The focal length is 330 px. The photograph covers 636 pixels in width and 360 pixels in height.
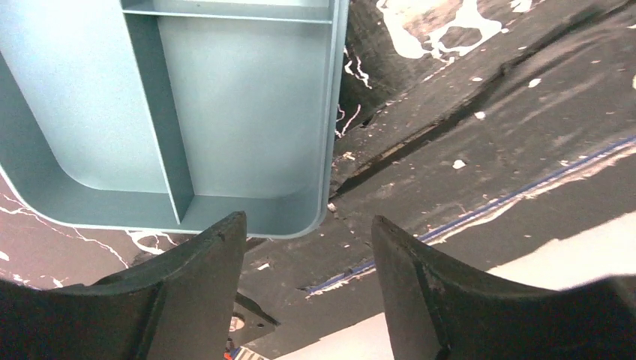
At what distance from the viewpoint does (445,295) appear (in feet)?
0.217

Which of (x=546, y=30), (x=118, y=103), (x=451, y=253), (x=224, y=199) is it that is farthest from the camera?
(x=451, y=253)

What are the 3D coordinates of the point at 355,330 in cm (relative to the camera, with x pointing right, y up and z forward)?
(3.8, -12.9, 28.2)

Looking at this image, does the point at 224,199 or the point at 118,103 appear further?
the point at 224,199

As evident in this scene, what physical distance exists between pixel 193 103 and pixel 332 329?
8.70 inches

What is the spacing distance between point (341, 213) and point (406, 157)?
0.054 metres

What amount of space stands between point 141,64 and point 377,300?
0.223 metres

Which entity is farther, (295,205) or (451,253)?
(451,253)

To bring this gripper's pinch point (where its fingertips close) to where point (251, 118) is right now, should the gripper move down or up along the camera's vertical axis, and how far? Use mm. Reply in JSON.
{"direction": "up", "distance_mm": 50}

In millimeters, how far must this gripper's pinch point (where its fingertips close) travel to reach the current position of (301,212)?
30

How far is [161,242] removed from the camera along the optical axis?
0.726 ft

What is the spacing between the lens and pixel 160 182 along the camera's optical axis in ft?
0.618

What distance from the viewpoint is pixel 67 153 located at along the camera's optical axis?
177 millimetres

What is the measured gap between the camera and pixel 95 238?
0.220 m

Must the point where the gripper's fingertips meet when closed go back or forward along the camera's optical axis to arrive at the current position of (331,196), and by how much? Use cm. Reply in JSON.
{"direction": "forward", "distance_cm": 5.0}

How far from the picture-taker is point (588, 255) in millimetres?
219

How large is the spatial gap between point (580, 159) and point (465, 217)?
6.8 cm

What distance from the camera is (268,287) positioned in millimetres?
253

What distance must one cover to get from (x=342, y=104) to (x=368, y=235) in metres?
0.096

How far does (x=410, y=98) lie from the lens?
0.161 meters

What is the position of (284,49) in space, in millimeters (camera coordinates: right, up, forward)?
(-12, 58, 142)

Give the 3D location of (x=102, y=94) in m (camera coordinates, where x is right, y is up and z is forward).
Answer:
(-0.102, 0.043, 0.156)

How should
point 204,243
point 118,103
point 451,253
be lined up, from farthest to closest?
1. point 451,253
2. point 118,103
3. point 204,243

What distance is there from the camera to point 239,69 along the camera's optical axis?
0.484ft

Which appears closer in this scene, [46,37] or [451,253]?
[46,37]

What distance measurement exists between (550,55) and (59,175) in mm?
259

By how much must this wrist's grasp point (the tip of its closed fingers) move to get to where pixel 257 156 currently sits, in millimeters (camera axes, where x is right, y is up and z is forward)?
(-27, 32, 27)
